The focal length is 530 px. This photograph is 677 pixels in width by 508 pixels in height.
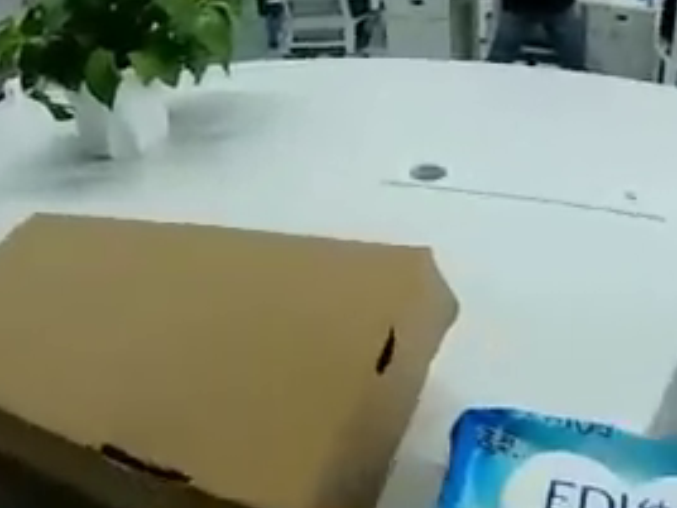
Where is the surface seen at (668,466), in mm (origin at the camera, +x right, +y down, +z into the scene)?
(146, 91, 189)

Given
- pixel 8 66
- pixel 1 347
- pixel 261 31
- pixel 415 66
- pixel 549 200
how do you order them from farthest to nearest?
pixel 261 31
pixel 415 66
pixel 8 66
pixel 549 200
pixel 1 347

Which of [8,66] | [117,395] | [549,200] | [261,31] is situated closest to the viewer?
[117,395]

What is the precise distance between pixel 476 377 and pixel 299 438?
16.5cm

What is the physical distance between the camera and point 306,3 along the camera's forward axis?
10.538 feet

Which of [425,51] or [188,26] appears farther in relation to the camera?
[425,51]

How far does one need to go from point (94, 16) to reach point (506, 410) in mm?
647

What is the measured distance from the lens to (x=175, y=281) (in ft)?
0.822

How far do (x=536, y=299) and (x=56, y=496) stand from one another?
1.109 feet

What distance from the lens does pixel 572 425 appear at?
0.704 ft

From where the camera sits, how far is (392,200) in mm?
505

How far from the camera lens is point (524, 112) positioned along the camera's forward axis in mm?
718

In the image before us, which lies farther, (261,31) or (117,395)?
(261,31)

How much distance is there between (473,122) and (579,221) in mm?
286

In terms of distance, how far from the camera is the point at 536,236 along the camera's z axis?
1.405 feet

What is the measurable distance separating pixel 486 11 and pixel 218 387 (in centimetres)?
341.7

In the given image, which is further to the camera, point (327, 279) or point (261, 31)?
point (261, 31)

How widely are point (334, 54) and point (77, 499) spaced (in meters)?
3.393

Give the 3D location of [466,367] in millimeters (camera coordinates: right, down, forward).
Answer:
(77, 68, 309)

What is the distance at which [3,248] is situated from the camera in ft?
1.021

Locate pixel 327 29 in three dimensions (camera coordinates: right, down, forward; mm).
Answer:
(-88, -1466, 3247)

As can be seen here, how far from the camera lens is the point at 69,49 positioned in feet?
1.938

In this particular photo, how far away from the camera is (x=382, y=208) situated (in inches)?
19.50
